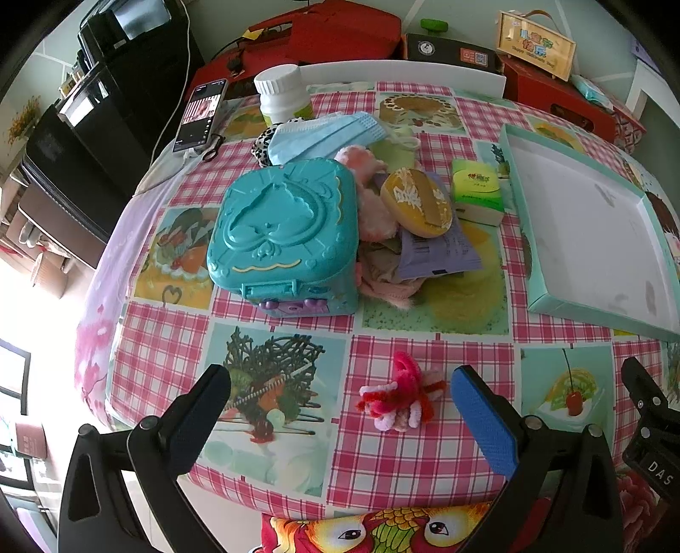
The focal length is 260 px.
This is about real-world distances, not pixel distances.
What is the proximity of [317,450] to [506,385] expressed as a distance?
13.8cm

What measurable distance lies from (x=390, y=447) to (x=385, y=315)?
0.09 meters

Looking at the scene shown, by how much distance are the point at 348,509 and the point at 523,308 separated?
7.65 inches

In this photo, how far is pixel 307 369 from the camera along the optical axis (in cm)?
17.8

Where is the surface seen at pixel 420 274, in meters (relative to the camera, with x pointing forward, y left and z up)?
(0.155, -0.050, 0.011)

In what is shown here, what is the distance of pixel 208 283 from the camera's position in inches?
8.57

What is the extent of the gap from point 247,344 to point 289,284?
0.10 metres

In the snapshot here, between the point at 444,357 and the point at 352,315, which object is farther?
the point at 352,315

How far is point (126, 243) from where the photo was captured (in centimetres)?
26.2

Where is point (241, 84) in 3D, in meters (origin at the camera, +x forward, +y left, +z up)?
(0.483, 0.253, 0.542)

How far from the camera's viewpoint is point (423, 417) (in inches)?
5.28

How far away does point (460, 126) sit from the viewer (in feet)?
0.87

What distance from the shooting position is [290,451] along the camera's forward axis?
15.1cm

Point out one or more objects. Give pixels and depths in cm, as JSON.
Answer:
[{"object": "teal plastic case", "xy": [284, 229], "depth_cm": 11.7}, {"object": "small pipe-cleaner toy", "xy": [397, 402], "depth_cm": 13.6}, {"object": "blue face mask", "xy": [322, 134], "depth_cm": 17.9}, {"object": "counter", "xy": [399, 459], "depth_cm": 13.9}]

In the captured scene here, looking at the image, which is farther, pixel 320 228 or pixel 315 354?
pixel 315 354

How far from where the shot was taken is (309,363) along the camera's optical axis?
0.18m

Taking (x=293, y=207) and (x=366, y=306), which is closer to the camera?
(x=293, y=207)

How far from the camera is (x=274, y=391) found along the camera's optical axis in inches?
6.82
